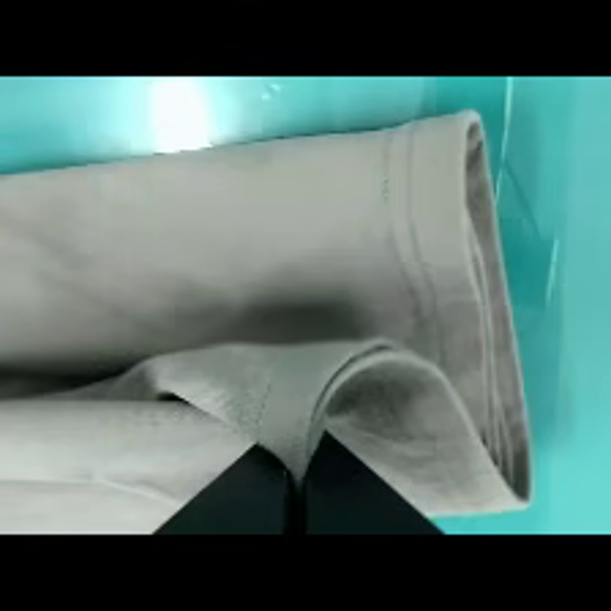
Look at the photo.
how far away is the point at (257, 110) from the camera in this shot
[centimeters] A rough figure will do. Digits only.
21
The point at (162, 235) is how far from the camera in centimeters? A rough figure will do. Digits only.
21
Depth to the point at (28, 208), please. [centimeters] A rough figure will do. Digits only.
21
Looking at this photo, what's the depth of the point at (107, 361) in centimeters? A rough figure will do. Digits only.
23
How far does the point at (53, 186) lie from the point of view of this shot in centimeters? A rough figure will do. Digits only.
21
Where along the depth axis is the point at (576, 377), counting from the camera in centimeters? A rough figure will do. Digits only.
23
camera to the point at (77, 265) distance pls
[centimeters] A rough figure will do. Digits only.
22
What's the straight distance from the point at (53, 186) over to the point at (77, 265) in centimeters? A rough figure will do. Digits only.
3
